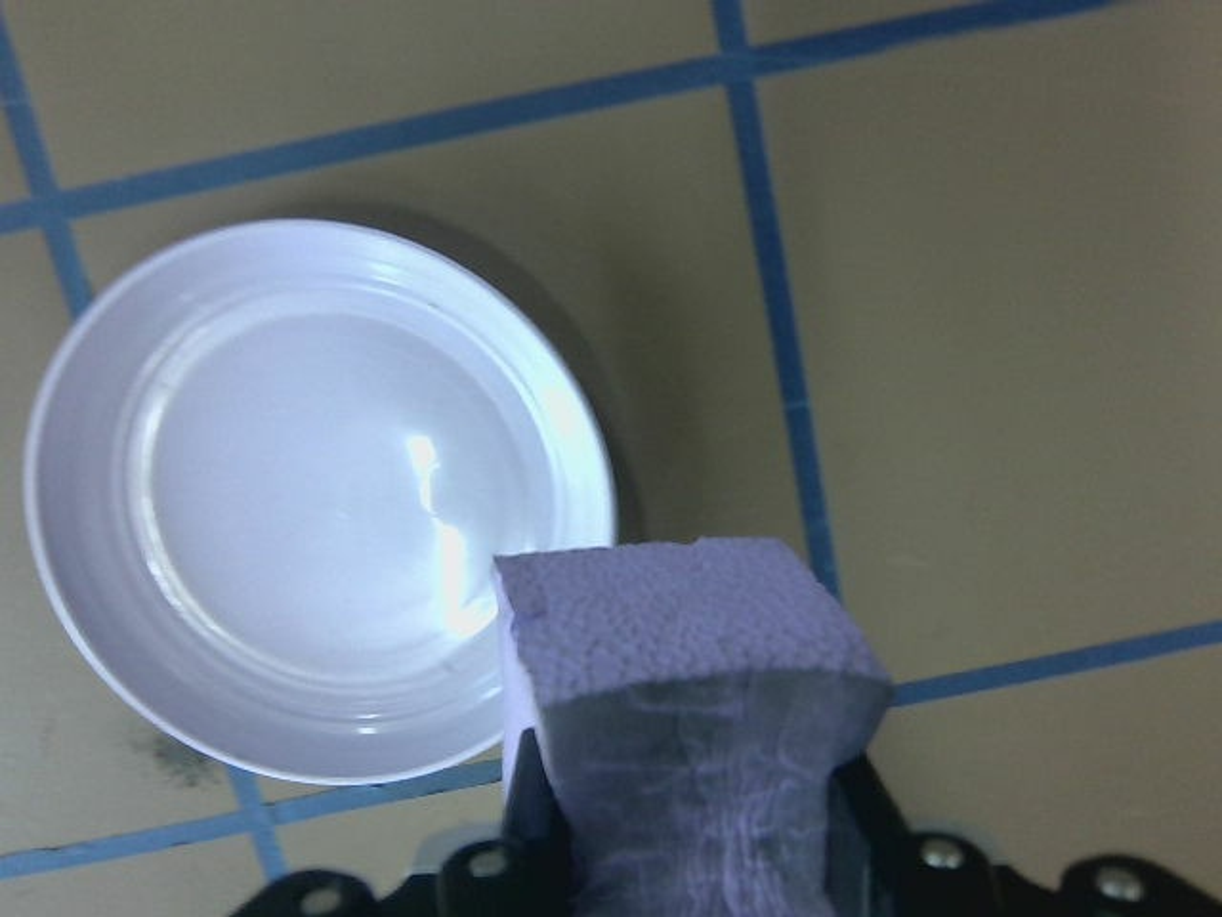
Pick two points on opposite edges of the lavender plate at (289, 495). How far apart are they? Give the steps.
Actual size ≈ 20.6 cm
Opposite edges: (153, 725), (482, 247)
Size in the image = √((482 - 153)² + (725 - 247)²) = 580 px
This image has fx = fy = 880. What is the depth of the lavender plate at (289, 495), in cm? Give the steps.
Depth = focal length · actual size / size in the image = 880 · 20.6 / 580 = 31.3 cm
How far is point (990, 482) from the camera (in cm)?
33.2
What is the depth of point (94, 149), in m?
0.298
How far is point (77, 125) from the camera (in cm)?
29.6
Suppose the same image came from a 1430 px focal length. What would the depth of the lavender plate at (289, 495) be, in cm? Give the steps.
Depth = focal length · actual size / size in the image = 1430 · 20.6 / 580 = 50.8 cm
